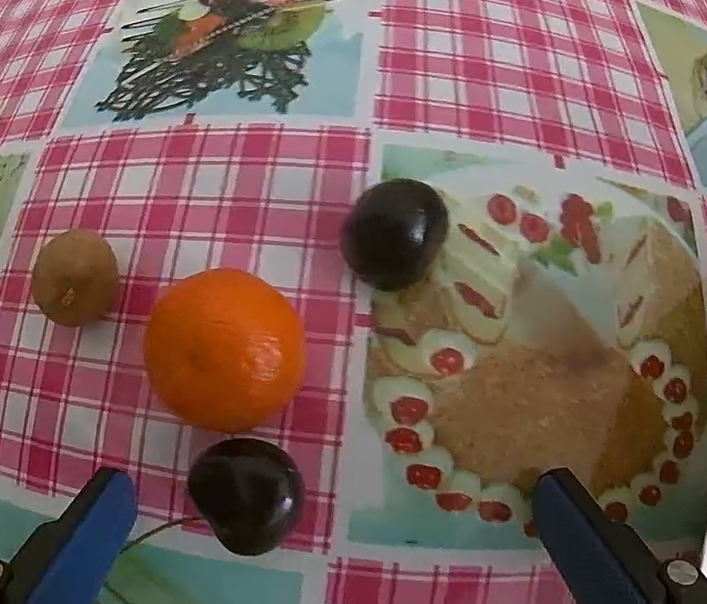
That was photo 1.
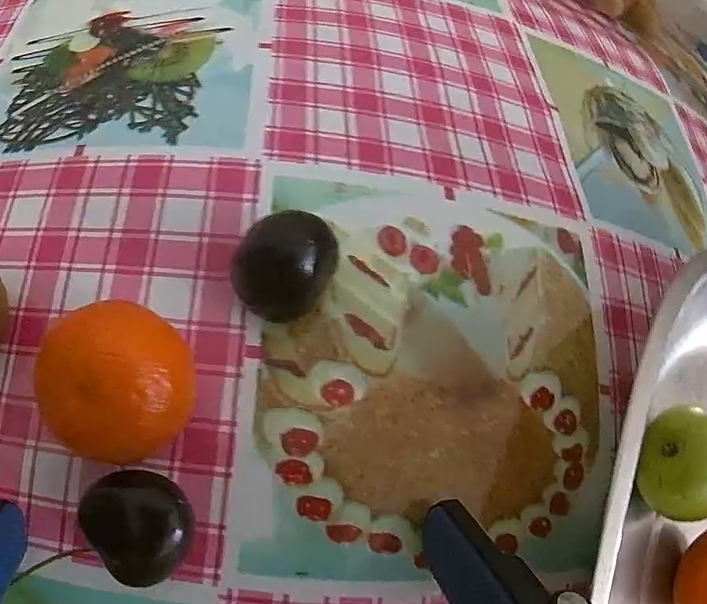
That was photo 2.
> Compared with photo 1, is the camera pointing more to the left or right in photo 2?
right
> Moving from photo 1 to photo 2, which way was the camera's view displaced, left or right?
right
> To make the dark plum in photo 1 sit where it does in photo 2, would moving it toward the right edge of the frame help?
no
